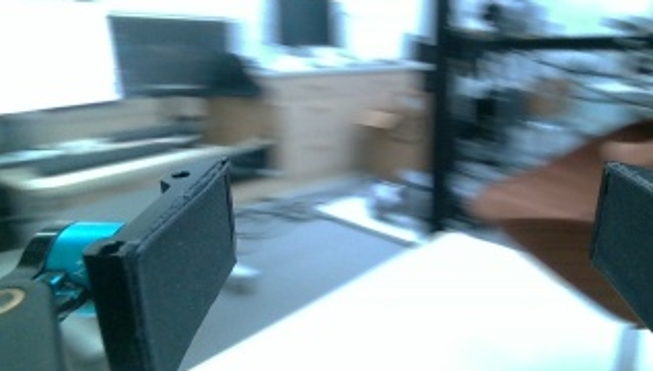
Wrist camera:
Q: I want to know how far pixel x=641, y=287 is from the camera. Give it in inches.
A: about 3.2 in
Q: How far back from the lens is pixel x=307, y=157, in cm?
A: about 334.4 cm
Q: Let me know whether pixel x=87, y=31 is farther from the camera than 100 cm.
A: yes
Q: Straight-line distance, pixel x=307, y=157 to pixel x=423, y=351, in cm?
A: about 284.8 cm
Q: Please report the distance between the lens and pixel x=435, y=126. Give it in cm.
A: about 152.2 cm
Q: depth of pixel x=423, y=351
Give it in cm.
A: about 53.6 cm
